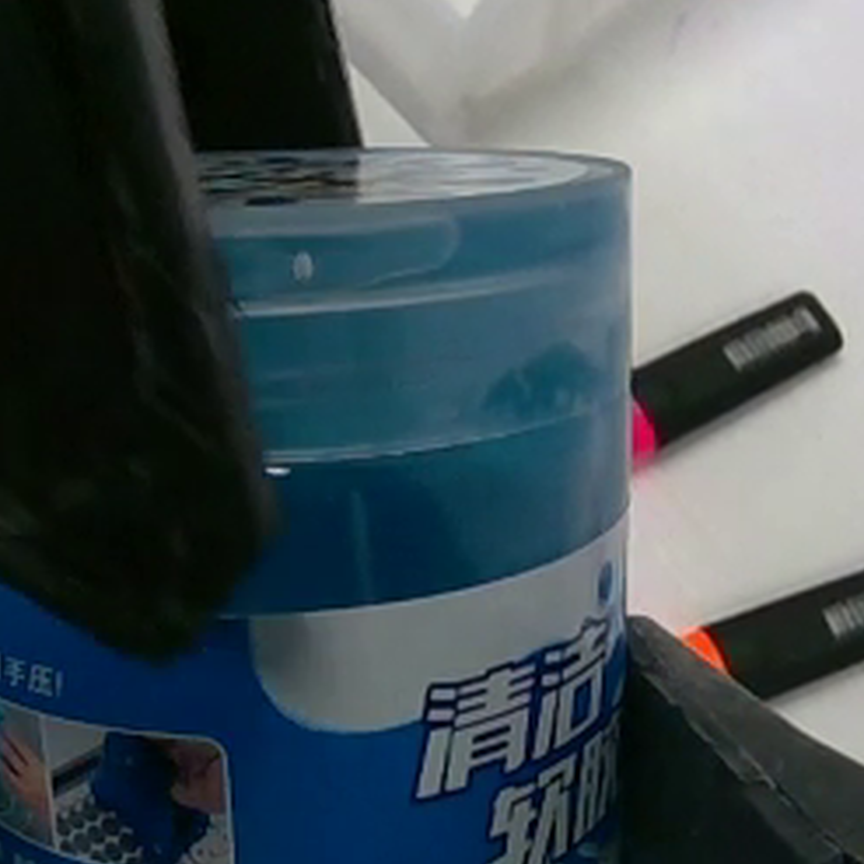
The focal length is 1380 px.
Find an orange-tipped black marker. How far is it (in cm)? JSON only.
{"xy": [827, 627], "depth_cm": 40.3}
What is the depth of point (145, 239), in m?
0.08
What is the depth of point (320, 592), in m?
0.10
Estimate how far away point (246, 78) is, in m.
0.16
